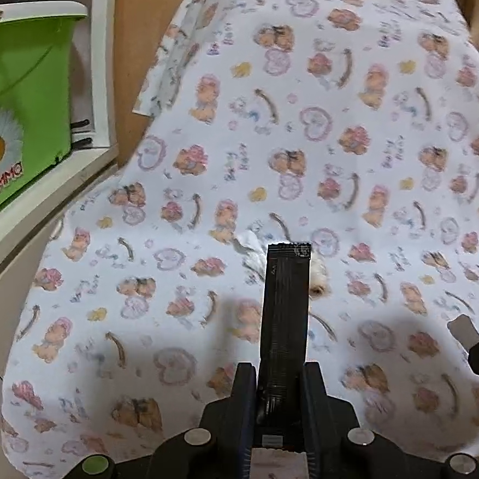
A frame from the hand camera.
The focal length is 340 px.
the long black wrapper span across - 1.9 cm.
